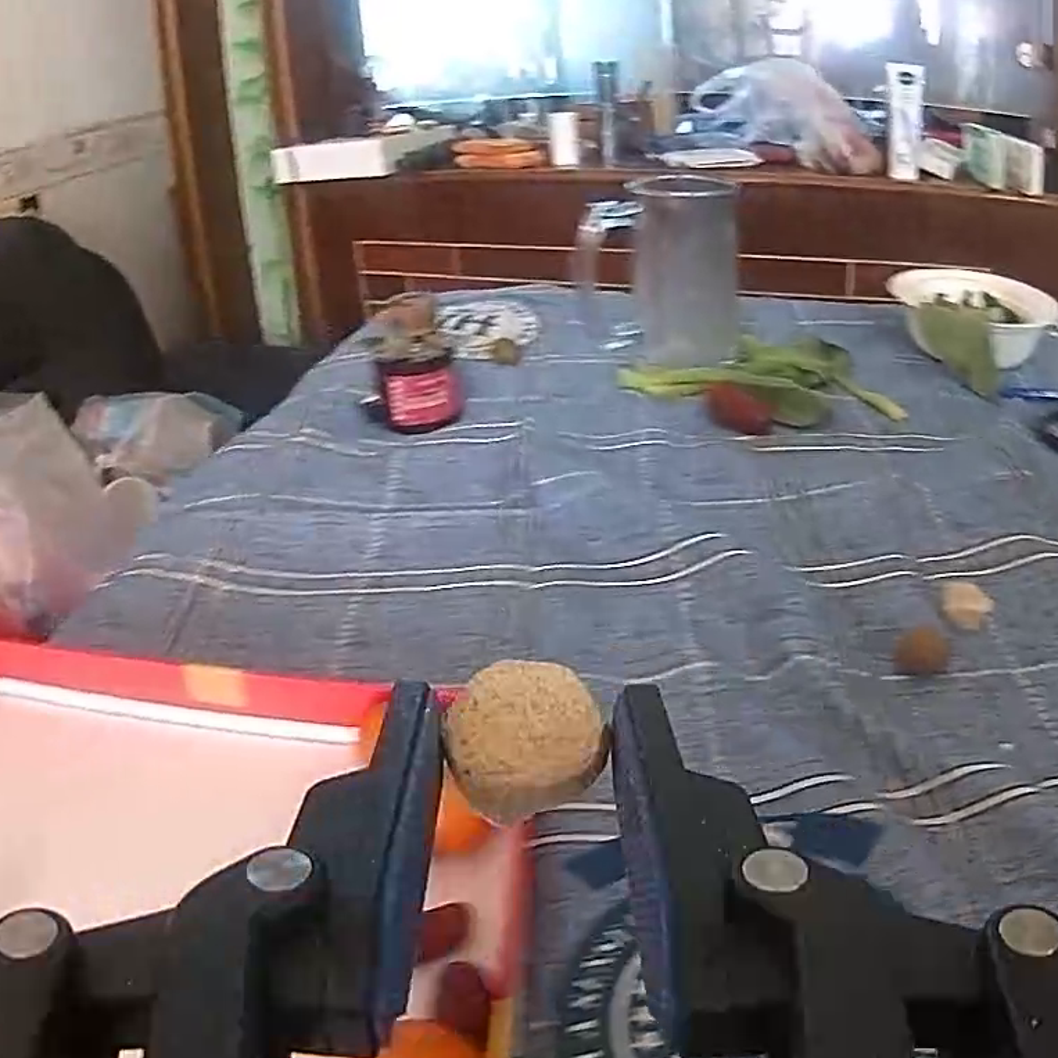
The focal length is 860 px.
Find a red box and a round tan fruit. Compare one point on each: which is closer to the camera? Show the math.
Red box: pixel (38, 662), depth ~ 31.8 cm
Round tan fruit: pixel (523, 759), depth ~ 11.5 cm
Comparison: 11.5 < 31.8
Closer: round tan fruit
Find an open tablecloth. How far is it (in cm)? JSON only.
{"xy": [1022, 798], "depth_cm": 25.9}
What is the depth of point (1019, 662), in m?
0.328
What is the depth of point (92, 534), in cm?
78.9
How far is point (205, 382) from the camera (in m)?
1.331
